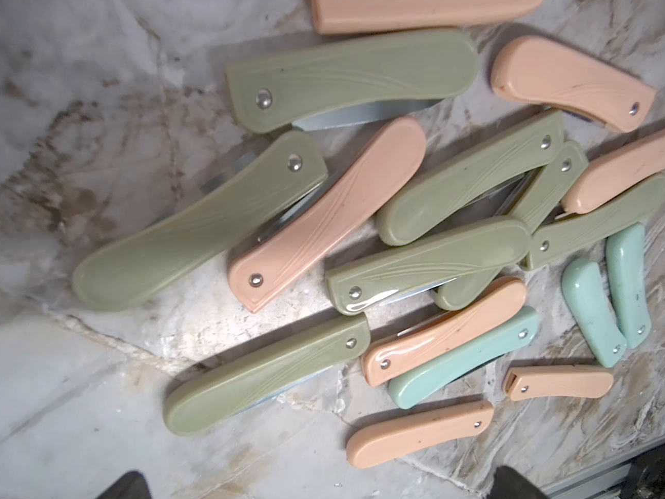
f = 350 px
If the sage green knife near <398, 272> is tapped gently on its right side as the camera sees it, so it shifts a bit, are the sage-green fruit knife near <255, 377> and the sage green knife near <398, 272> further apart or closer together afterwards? closer together
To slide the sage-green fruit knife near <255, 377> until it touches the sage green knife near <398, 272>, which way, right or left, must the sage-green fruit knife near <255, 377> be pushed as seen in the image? right
